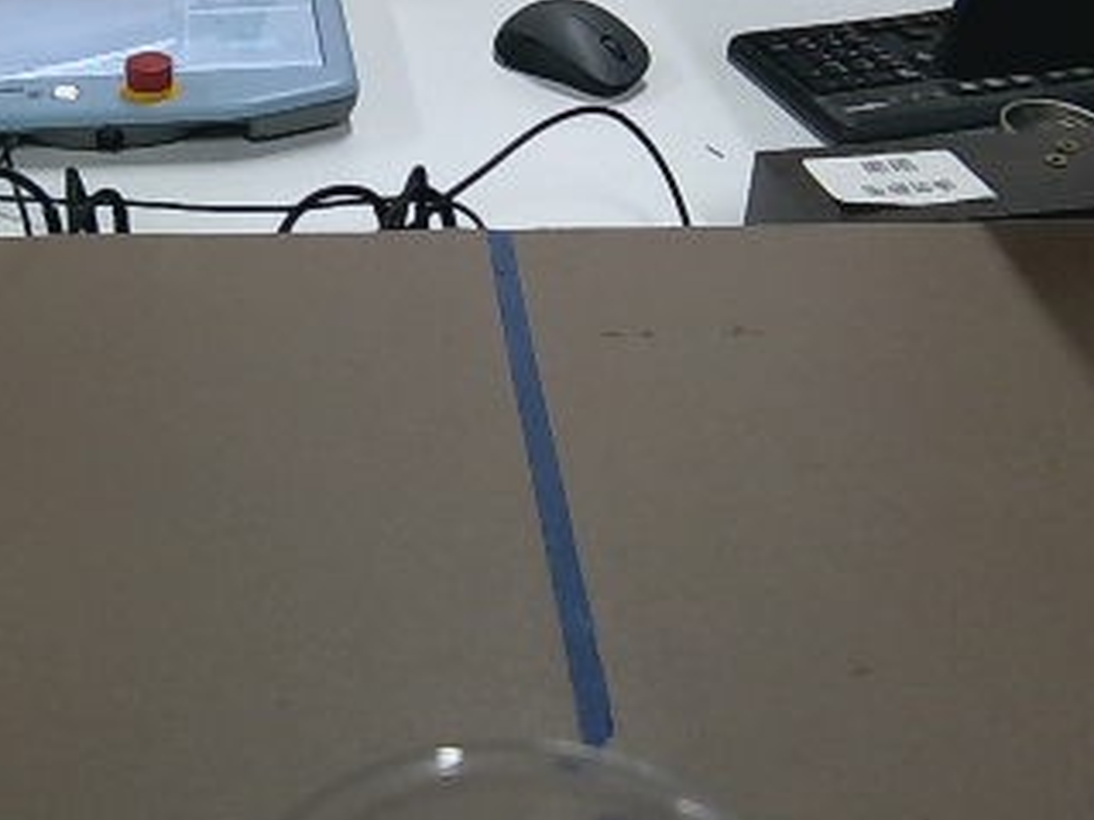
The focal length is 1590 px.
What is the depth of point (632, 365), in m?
0.586
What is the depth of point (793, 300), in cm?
62.4
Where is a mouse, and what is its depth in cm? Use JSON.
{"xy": [571, 42], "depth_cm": 100.9}
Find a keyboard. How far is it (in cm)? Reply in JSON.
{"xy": [859, 80], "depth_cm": 98.2}
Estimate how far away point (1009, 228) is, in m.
0.671
